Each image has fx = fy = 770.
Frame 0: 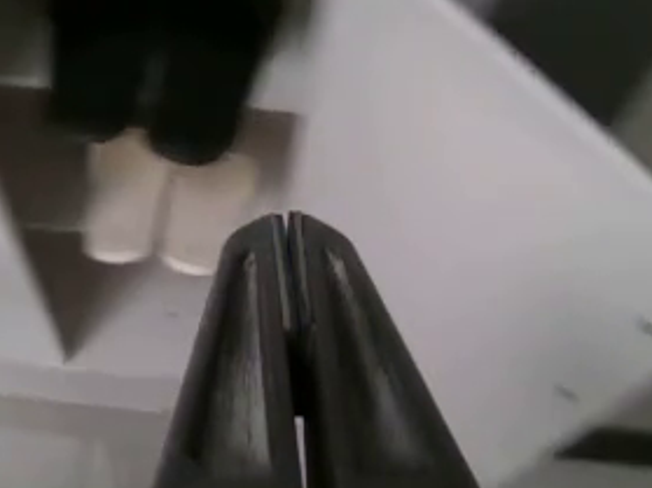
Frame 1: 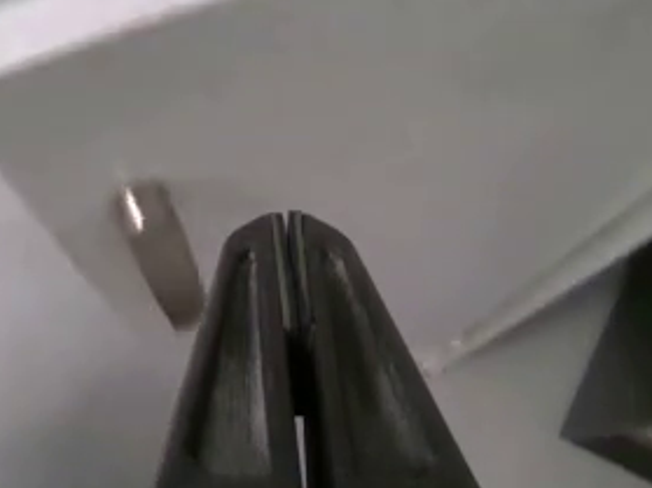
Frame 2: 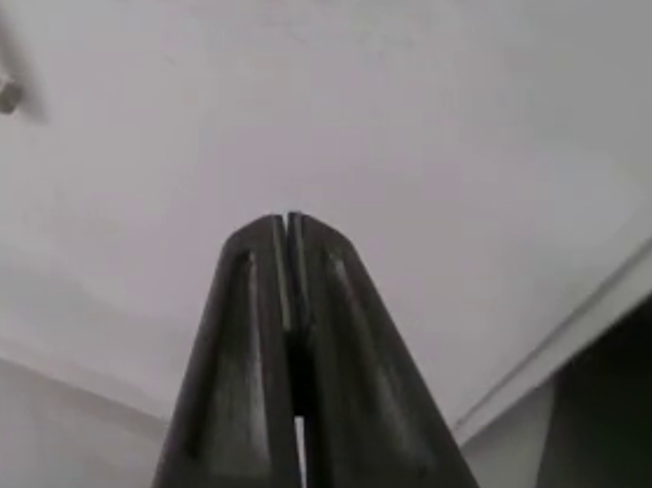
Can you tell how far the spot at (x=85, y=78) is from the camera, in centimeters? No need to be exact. I'd estimate 31 cm.
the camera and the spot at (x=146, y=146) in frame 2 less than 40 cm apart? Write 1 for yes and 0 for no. 1
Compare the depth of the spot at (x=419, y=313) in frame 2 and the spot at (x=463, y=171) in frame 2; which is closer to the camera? The spot at (x=463, y=171) in frame 2 is closer.
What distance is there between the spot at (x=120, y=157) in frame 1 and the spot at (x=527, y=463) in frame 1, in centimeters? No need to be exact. ~89 cm
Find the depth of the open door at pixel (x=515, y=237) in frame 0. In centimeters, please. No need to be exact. Roughly 45 cm.
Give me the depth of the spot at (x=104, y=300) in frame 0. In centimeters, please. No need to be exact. Somewhere near 105 cm.
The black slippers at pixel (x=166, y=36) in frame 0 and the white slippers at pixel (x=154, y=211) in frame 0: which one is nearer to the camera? That would be the black slippers.
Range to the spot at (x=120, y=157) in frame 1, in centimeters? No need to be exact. 17 cm.
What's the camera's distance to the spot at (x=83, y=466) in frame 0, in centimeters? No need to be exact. It's about 109 cm away.
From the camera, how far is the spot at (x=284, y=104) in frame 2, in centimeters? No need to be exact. About 29 cm from the camera.
